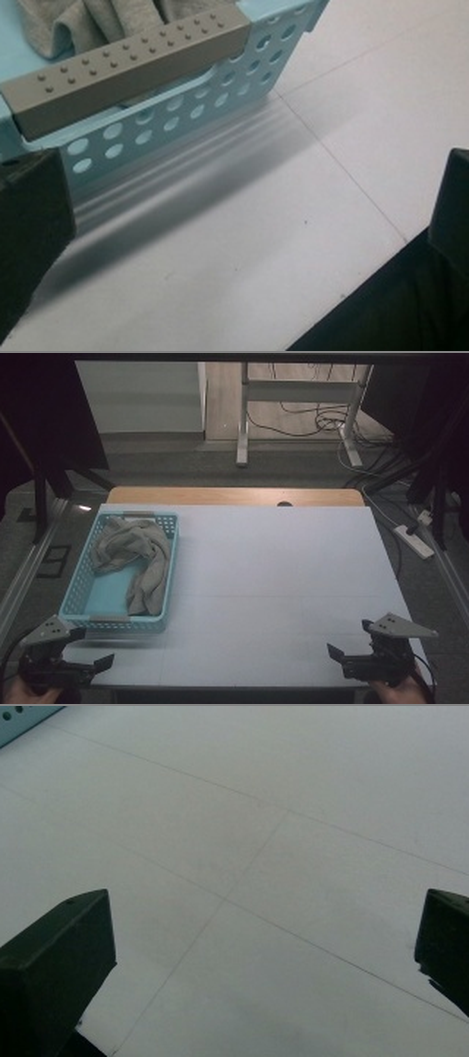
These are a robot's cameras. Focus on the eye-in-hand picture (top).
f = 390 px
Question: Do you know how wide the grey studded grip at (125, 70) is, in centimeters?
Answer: Roughly 1.6 cm.

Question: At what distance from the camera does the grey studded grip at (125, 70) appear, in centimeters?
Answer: Roughly 10.8 cm.

